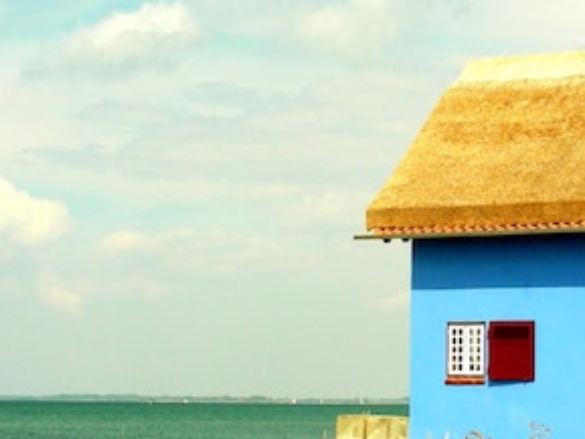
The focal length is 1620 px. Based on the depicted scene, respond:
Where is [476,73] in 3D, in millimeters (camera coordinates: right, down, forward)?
(3037, -2405, 26718)

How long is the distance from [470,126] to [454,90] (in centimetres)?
129

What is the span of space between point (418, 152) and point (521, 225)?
2914mm

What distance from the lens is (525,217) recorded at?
75.3ft

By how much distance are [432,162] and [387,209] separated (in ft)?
3.97

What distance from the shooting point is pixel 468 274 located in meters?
23.8

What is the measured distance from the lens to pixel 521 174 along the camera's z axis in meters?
23.7

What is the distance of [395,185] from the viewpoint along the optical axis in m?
24.7

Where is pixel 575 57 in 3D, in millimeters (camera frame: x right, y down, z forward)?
(4563, -2613, 26012)

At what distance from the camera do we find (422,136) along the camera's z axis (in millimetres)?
25692

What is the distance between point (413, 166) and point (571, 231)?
10.6 ft

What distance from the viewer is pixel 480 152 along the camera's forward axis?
24.7m

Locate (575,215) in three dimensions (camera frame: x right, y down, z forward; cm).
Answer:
(397, -6, 2259)

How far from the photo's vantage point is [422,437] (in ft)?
78.4

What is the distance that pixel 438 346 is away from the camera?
23.9 meters

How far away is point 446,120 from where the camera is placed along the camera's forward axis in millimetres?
25817

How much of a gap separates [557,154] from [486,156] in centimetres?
117
